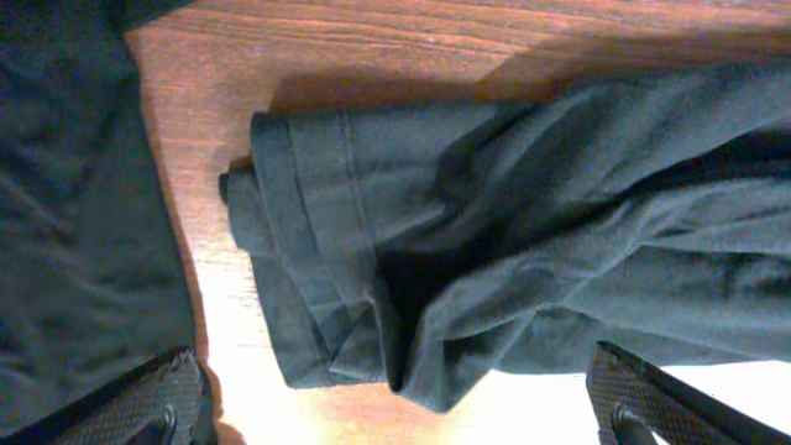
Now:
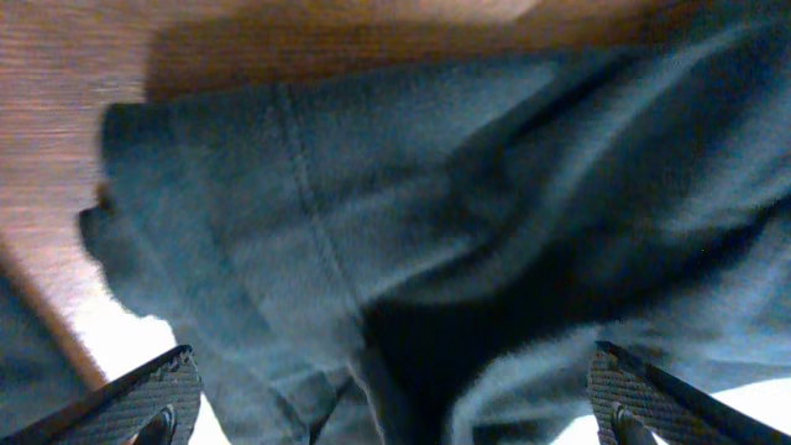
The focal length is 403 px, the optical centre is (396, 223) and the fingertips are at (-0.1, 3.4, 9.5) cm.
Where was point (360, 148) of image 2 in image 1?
[382, 145]
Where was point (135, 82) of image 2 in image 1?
[266, 103]
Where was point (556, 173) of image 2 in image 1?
[497, 170]
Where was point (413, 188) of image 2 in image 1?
[413, 173]
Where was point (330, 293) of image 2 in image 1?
[358, 232]
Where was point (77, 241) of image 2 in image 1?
[213, 195]
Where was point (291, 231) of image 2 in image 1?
[340, 187]
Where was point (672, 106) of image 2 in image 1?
[559, 131]
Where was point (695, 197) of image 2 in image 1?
[573, 181]
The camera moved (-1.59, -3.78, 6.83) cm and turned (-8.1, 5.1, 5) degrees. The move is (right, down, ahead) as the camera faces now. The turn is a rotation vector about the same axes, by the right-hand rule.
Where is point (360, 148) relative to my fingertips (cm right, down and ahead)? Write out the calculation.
Same point in image 1: (382, 145)
Lens distortion: small
Corrected for the turn = (382, 145) rotated by (8.1, -5.1, -5) degrees = (335, 86)
Disparity in y = 86 - 148 = -62 px
Pixels from centre = 86 - 223 = -137 px
Depth = (focal length · move down - pixels from centre · move ahead) / disparity = (403 · (-3.78) - (-137) · 6.83) / (-62) = (-1523.34 - (-935.71)) / (-62) = -587.63 / (-62) = 9.5 cm
Right of the camera = (x - centre x) · depth / focal length = (360 - 396) · 9.5 / 403 = -0.8 cm
Down from the camera = (y - centre y) · depth / focal length = (148 - 223) · 9.5 / 403 = -1.8 cm
Offset = (right, down, depth) - fingertips = (-0.8, -1.8, 9.5) - (-0.1, 3.4, 9.5) = (-0.7, -5.2, 0.0) cm
If I closed now, would that point be between the fingertips? no
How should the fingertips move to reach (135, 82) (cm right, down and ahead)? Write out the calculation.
Same point in image 1: (266, 103)
Lens distortion: small
Corrected for the turn = (266, 103) rotated by (8.1, -5.1, -5) degrees = (203, 47)
Disparity in x = 203 - 135 = 68 px
Pixels from centre = 203 - 396 = -193 px
Depth = (focal length · move right - pixels from centre · move ahead) / disparity = (403 · (-1.59) - (-193) · 6.83) / 68 = (-640.77 - (-1318.19)) / 68 = 677.42 / 68 = 10.0 cm
Right of the camera = (x - centre x) · depth / focal length = (135 - 396) · 10.0 / 403 = -6.5 cm
Down from the camera = (y - centre y) · depth / focal length = (82 - 223) · 10.0 / 403 = -3.5 cm
Offset = (right, down, depth) - fingertips = (-6.5, -3.5, 10.0) - (-0.1, 3.4, 9.5) = (-6.4, -6.9, 0.5) cm
If I closed now, would that point be between the fingertips? no
